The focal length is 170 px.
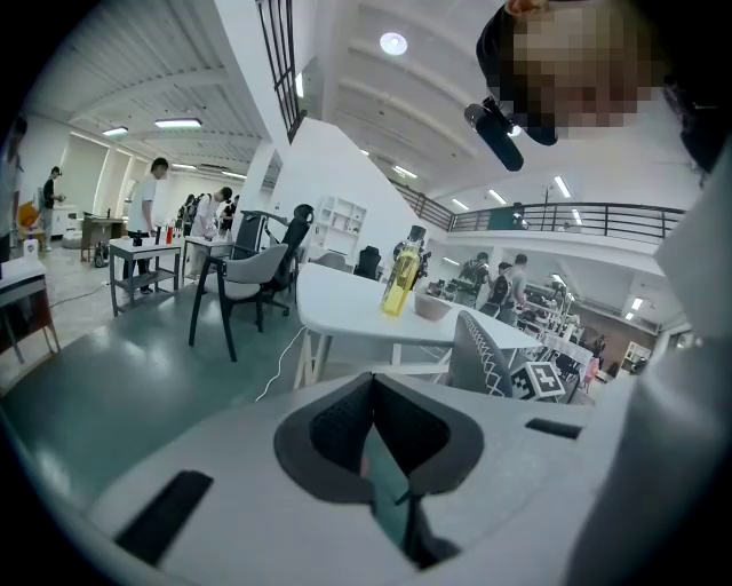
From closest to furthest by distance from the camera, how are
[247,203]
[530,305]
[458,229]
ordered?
[247,203]
[530,305]
[458,229]

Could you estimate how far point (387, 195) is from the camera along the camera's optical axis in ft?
12.085

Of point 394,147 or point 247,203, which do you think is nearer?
point 247,203

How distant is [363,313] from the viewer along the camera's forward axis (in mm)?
333

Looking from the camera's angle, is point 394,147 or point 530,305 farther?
point 394,147

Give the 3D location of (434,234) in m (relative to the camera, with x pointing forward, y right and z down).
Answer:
(5.809, 2.325, -1.992)

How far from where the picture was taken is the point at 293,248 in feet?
4.958

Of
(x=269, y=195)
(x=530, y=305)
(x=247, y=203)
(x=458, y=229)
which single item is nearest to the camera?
(x=247, y=203)

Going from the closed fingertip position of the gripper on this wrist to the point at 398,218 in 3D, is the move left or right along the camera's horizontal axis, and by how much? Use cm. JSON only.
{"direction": "right", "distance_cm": 70.2}

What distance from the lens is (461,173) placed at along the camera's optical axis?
5.433 meters

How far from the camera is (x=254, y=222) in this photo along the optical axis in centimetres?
206.1

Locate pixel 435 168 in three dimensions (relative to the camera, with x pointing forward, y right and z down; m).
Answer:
(6.240, 2.827, -5.177)

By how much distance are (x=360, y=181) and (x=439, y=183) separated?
5.225 m

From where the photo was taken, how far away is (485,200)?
5.438 metres

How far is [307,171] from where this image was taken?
120.11 inches

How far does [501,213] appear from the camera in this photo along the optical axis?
3977 millimetres

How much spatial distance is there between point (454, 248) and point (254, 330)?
20.530 feet

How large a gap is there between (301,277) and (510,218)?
5.526 metres

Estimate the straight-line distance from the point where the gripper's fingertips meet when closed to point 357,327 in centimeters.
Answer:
14.8

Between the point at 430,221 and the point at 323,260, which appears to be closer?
the point at 323,260

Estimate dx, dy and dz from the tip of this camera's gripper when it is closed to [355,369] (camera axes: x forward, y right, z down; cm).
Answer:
(50.8, -6.1, 24.8)

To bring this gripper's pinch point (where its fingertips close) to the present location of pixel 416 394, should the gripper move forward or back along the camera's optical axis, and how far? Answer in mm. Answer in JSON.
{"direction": "back", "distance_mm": 32}

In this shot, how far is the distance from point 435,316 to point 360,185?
379.8 centimetres

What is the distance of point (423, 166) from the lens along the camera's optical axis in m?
6.371

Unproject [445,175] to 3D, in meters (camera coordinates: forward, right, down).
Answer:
(6.249, 3.267, -4.882)

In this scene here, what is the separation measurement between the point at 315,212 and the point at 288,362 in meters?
3.059

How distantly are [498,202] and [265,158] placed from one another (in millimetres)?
7051
